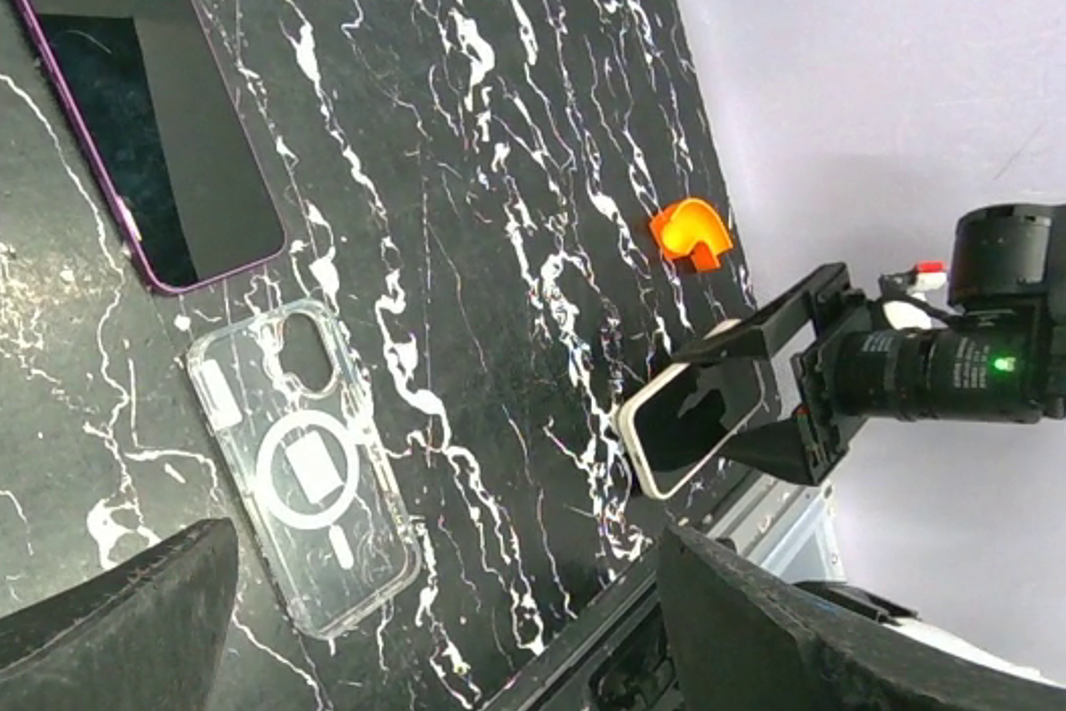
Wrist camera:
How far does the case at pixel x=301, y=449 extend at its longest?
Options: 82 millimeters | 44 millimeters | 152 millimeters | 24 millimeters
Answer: 152 millimeters
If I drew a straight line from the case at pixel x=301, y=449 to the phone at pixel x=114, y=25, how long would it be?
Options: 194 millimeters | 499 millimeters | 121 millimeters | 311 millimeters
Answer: 194 millimeters
